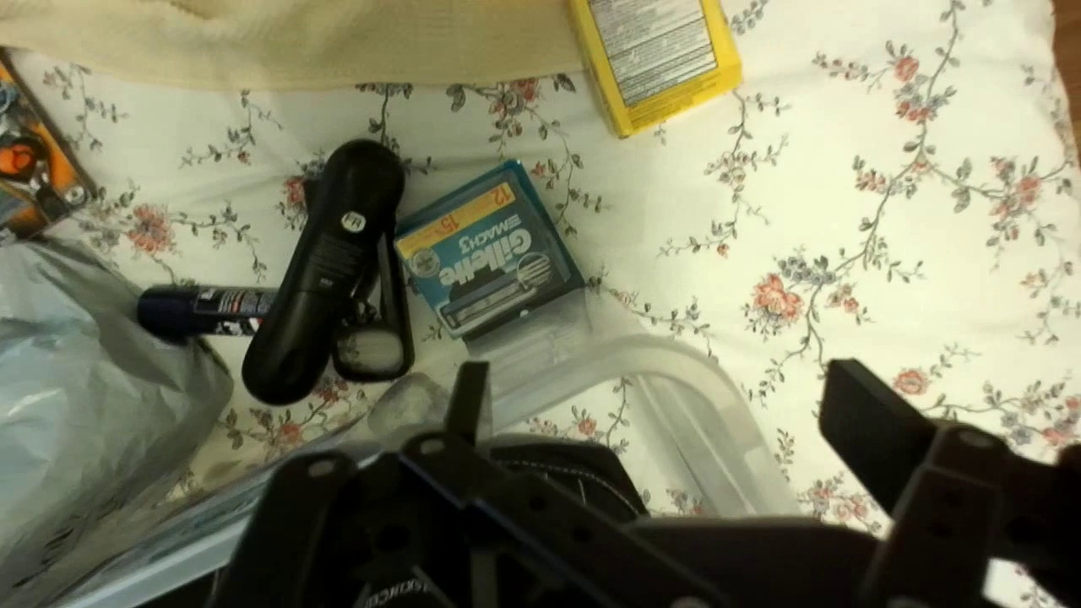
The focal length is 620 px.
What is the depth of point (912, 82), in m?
0.39
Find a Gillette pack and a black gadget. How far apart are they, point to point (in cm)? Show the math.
Gillette pack: pixel (482, 254), depth ~ 41.3 cm
Black gadget: pixel (326, 267), depth ~ 41.0 cm
Difference across the image ~ 10.4 cm
Depth difference = 41.3 - 41.0 = 0.3 cm
Total distance = sqrt(difference across the image**2 + depth difference**2) = sqrt(10.4**2 + 0.3**2) = 10.4 cm
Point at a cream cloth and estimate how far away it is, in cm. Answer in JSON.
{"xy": [296, 43], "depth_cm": 38.8}
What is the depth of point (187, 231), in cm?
45.3
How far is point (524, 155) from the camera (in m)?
0.42
